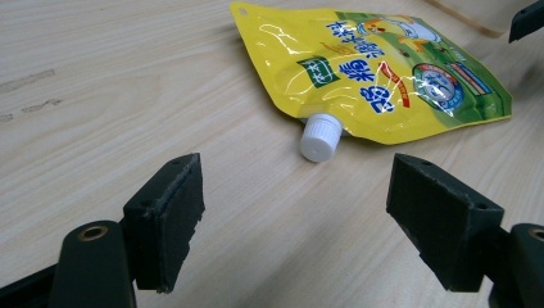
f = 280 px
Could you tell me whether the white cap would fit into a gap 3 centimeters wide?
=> Yes
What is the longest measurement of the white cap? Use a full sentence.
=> Physically, the white cap is about 2.7 centimeters in length.
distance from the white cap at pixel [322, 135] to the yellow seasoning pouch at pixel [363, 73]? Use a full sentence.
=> Measured point to point, the white cap at pixel [322, 135] and the yellow seasoning pouch at pixel [363, 73] are 7.6 centimeters apart.
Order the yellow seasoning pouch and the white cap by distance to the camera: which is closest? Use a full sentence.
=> Of the white cap and the yellow seasoning pouch, the one nearer the lens is the white cap.
